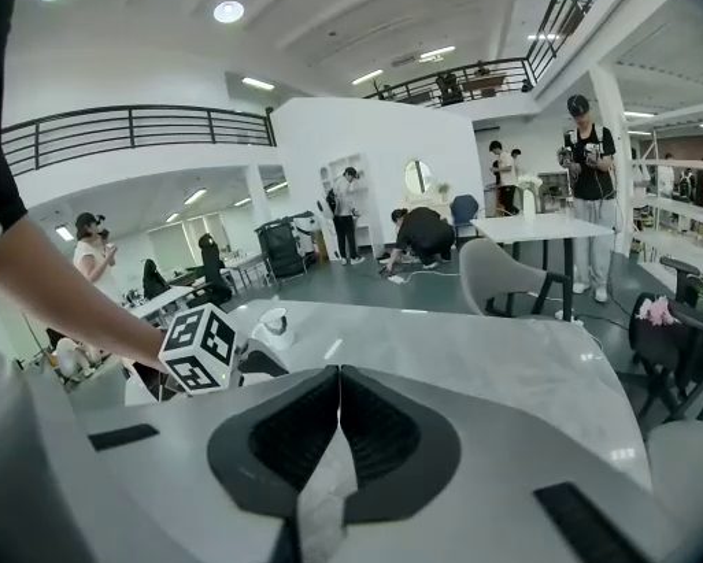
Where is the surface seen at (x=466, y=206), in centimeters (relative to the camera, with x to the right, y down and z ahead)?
(189.6, -120.6, 302.5)

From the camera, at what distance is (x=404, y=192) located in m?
3.49

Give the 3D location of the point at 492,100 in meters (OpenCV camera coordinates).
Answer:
(3.077, -3.764, 2.990)

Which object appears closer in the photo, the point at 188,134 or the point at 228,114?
the point at 188,134

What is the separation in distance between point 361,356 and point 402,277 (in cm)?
231.3

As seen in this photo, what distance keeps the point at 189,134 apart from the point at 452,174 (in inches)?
189.16

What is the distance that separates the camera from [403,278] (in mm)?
2637

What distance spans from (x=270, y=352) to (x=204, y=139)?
15.346 feet

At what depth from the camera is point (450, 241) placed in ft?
8.27

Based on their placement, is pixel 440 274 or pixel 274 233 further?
pixel 274 233

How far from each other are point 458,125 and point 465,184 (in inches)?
39.32

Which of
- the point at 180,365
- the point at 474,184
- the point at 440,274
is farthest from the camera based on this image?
the point at 474,184

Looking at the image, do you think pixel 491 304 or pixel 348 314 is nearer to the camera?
pixel 348 314

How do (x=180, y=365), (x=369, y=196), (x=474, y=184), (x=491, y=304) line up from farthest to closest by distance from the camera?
(x=369, y=196) > (x=474, y=184) > (x=491, y=304) > (x=180, y=365)

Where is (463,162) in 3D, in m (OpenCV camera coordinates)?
(1.891, -1.944, 2.893)

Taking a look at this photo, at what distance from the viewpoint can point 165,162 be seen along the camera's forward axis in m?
2.27

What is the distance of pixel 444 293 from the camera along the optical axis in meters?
2.08

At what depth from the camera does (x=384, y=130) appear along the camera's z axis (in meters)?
3.12

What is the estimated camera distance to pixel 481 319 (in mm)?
466

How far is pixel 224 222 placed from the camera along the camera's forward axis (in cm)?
679.1

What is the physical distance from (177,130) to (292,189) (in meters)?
2.70

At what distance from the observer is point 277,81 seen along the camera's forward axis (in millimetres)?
4246

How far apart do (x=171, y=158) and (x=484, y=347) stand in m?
4.31
